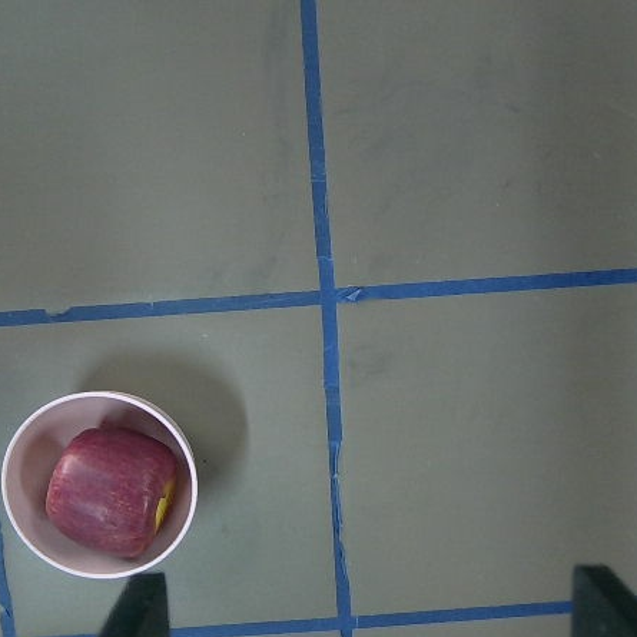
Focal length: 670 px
Prompt: Measure the sideways offset of the apple at x=113, y=491 from the jaws. Use centimeters.
Response: It comes to 13.3 centimeters to the left.

Prompt: What forward distance along the gripper's pointing direction separates the fingertips from the apple at x=113, y=491, in centimeters?
Response: 22.5 centimeters from the fingertips.

